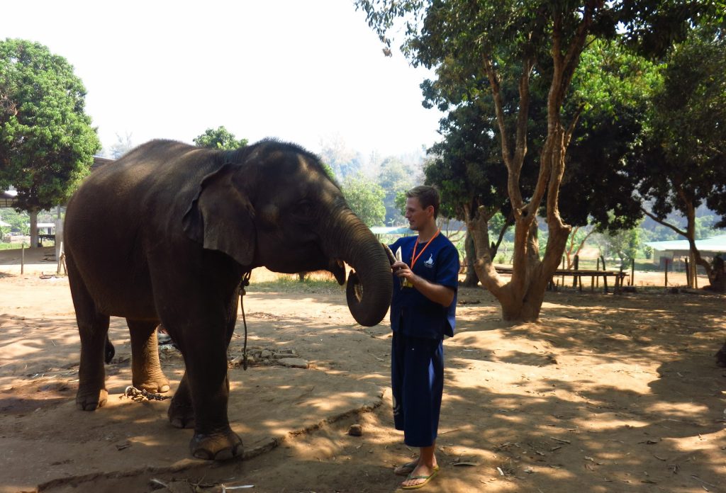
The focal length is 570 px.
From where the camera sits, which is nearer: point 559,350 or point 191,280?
point 191,280

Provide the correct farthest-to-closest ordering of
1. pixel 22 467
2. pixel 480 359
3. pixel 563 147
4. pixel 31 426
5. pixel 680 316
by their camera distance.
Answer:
pixel 680 316
pixel 563 147
pixel 480 359
pixel 31 426
pixel 22 467

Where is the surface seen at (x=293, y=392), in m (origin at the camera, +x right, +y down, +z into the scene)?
(-0.68, 1.43, 5.64)

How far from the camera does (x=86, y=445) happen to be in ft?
14.0

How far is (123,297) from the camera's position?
4648 mm

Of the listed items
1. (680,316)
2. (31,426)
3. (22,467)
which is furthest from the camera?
(680,316)

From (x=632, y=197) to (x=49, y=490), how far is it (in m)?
21.1

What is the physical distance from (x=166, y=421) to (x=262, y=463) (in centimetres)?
124

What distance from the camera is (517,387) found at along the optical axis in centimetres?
680

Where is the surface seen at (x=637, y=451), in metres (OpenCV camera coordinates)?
(2.18, 1.63, 4.56)

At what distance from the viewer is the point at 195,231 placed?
3.83 meters

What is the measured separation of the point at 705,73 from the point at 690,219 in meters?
10.9

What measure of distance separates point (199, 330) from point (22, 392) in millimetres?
3185

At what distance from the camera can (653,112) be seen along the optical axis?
1580 cm

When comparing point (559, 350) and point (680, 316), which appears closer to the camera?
point (559, 350)

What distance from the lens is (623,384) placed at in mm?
6969

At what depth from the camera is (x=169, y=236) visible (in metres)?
4.01

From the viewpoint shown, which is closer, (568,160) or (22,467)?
(22,467)

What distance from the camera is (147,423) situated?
481 cm

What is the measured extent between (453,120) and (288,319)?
11.1 metres

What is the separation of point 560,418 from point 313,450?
2.55 m

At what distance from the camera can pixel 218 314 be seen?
4.07 metres

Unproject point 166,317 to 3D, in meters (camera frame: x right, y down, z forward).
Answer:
(-1.39, 0.50, 4.06)
